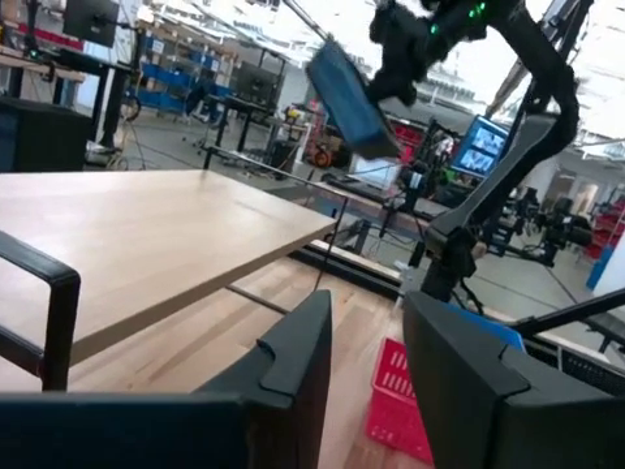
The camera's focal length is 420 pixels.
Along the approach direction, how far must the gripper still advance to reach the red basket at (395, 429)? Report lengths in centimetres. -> roughly 20.7 centimetres
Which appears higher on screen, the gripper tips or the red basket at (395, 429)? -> the gripper tips
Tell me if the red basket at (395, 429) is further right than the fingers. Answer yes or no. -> yes
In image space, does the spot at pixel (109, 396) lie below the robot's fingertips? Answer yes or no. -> yes
